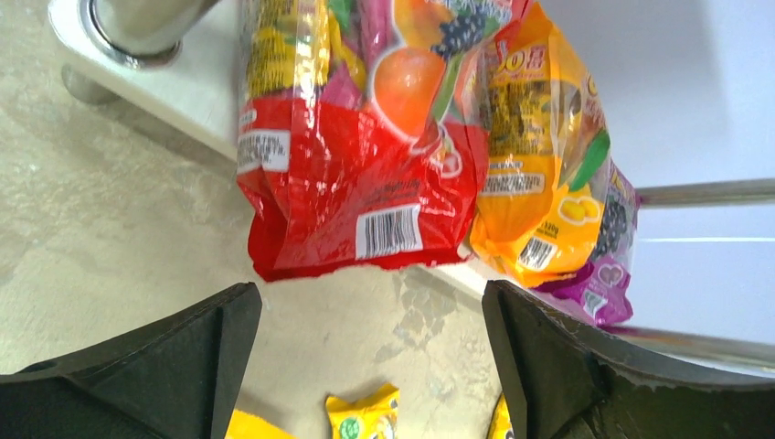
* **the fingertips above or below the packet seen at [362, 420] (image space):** above
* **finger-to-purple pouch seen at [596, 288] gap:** 292 mm
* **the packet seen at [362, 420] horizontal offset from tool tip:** 14 mm to the left
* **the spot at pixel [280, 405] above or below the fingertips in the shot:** below
